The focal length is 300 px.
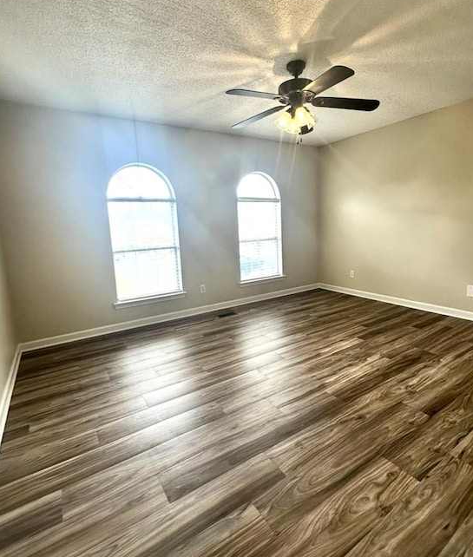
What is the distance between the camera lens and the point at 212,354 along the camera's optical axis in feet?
10.2

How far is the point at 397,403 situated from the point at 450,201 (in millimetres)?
3017

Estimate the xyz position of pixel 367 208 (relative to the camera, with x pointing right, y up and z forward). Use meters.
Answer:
(2.15, 1.13, 4.83)

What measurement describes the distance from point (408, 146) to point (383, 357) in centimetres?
312

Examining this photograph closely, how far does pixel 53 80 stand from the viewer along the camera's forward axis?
9.31 ft

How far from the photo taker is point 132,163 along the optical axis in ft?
12.9

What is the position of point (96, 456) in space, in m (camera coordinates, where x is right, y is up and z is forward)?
(-0.83, -1.07, 1.78)

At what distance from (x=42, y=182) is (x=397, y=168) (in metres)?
4.65

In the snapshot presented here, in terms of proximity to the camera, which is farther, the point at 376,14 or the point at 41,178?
the point at 41,178

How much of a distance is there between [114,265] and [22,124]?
1.75 m

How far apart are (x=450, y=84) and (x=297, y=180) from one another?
8.37 ft

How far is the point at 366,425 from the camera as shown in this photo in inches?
73.9

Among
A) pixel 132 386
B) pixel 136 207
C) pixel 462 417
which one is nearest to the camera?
pixel 462 417

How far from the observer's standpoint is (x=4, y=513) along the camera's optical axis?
1.44m

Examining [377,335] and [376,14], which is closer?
[376,14]

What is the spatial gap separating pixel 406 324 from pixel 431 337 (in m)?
0.43

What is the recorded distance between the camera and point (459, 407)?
1991 millimetres

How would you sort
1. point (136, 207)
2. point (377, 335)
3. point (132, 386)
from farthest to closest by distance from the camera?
point (136, 207)
point (377, 335)
point (132, 386)

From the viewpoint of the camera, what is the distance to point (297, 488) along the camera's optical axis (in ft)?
4.78

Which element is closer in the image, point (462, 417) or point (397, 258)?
point (462, 417)

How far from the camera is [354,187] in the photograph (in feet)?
16.4

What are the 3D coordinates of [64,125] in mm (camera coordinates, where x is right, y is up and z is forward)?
(-1943, 1732, 3518)

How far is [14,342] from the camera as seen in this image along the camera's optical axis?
3.21 meters
